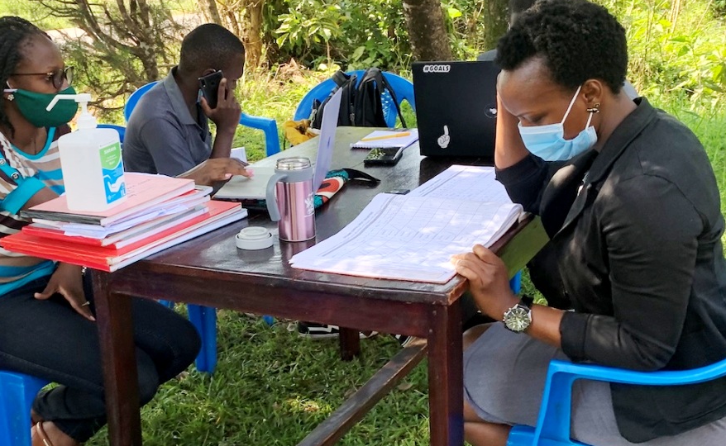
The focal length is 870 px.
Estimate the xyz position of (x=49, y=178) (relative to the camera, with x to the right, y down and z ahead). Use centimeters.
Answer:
(-94, -13, 259)

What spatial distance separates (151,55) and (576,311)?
5036 mm

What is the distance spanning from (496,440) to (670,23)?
6125 millimetres

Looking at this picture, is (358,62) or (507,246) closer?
(507,246)

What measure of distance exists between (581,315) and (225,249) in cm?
82

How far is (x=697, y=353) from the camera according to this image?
5.83 ft

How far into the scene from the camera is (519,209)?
7.14ft

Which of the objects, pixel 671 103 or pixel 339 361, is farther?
pixel 671 103

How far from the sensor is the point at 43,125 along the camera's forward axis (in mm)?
2521

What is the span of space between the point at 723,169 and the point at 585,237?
363 cm

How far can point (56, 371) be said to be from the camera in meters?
2.33

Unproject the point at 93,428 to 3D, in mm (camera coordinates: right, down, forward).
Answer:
(-812, 618, 2584)

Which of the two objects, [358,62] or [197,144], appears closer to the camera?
[197,144]

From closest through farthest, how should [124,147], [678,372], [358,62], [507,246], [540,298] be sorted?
1. [678,372]
2. [507,246]
3. [124,147]
4. [540,298]
5. [358,62]

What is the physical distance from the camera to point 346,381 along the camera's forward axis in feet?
10.9

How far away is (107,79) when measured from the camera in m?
6.09

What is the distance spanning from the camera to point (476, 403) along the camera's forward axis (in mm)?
2049

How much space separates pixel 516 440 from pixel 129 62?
16.3 feet

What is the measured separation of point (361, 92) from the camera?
3.67 meters

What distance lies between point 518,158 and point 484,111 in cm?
54

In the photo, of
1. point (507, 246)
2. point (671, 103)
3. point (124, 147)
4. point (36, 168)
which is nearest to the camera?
point (507, 246)

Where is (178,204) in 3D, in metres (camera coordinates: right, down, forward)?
(-0.45, -0.04, 2.11)

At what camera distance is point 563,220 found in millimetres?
2155
